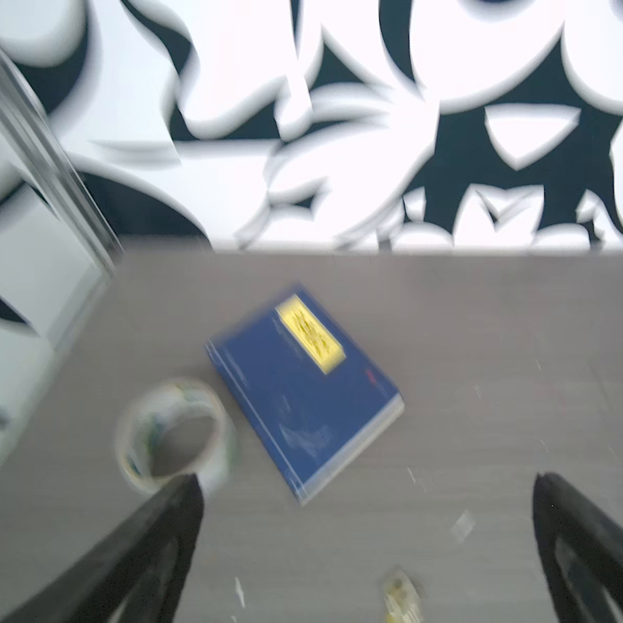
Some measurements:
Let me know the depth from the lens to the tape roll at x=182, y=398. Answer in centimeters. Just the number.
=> 33.0
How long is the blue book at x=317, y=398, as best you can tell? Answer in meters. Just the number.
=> 0.192
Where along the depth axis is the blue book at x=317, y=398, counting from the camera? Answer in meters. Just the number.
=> 0.359
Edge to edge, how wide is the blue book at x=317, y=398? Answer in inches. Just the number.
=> 5.2
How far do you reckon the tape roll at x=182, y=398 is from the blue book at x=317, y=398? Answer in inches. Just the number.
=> 5.0
